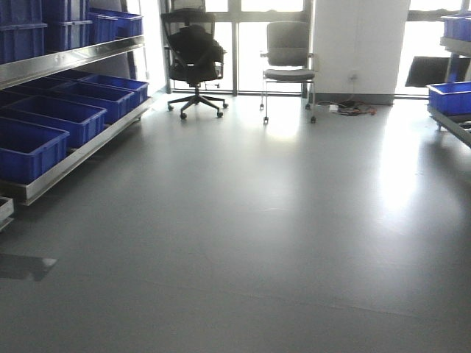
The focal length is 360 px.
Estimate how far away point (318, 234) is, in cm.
167.6
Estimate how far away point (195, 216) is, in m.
1.849
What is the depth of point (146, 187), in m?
2.162
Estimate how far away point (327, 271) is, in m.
1.456
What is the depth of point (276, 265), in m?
1.493
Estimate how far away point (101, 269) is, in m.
1.466
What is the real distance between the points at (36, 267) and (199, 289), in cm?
71.2
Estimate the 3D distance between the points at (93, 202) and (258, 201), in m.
0.924
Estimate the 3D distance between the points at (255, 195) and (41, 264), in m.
1.125
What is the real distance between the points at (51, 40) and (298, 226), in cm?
165.8
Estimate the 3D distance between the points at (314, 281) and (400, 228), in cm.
57.6
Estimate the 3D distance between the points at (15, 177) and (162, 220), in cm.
74.8
